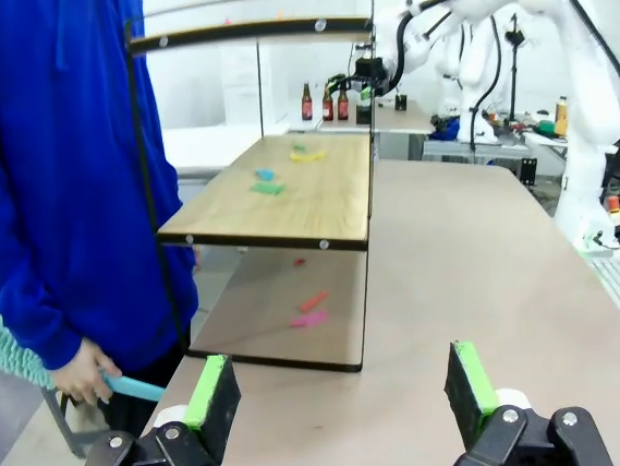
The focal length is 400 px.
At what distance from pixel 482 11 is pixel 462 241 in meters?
0.606

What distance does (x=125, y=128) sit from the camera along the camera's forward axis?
0.531 m

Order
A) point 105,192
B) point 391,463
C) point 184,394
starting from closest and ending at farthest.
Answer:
point 391,463
point 184,394
point 105,192

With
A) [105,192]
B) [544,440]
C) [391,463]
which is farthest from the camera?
[105,192]

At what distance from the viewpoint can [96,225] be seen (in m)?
0.502

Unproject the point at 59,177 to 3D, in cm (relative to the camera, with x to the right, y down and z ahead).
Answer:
(-32.8, -7.4, 44.3)

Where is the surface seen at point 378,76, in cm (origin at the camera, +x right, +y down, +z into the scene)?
(17.6, -40.2, 95.8)

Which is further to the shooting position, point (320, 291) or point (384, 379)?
point (320, 291)

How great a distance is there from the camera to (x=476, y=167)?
104.9cm

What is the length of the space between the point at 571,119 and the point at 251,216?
897 mm

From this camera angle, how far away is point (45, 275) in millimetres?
460

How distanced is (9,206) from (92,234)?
0.130 m

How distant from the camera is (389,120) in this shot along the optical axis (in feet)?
7.091

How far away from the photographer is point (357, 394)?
0.381m

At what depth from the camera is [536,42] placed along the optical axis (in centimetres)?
255.0

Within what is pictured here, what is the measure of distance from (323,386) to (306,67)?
2.966 meters

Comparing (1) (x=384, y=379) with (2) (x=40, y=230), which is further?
(2) (x=40, y=230)

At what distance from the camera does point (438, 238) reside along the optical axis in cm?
67.4

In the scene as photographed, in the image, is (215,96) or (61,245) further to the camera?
(215,96)

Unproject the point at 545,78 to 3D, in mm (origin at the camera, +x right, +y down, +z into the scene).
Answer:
(1998, -1327, 2776)

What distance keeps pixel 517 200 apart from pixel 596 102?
1.030 ft

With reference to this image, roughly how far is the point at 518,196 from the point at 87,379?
3.084ft

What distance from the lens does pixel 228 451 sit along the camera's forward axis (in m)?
0.321
